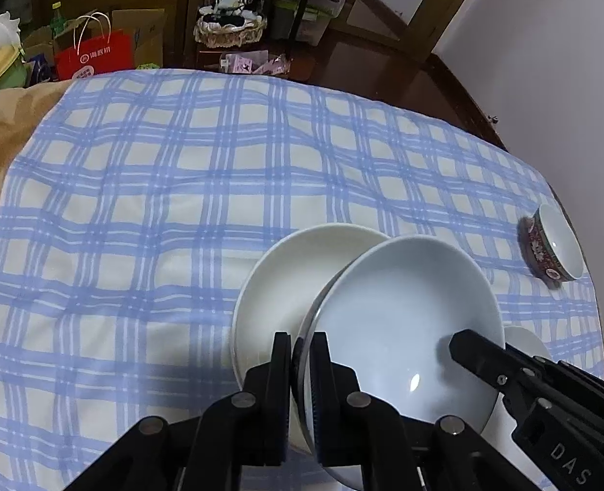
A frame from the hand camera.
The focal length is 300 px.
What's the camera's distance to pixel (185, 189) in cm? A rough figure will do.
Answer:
23 centimetres
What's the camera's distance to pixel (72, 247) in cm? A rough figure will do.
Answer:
18 centimetres
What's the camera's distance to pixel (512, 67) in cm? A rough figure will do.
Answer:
110 centimetres
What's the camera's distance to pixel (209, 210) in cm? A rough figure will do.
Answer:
23 centimetres
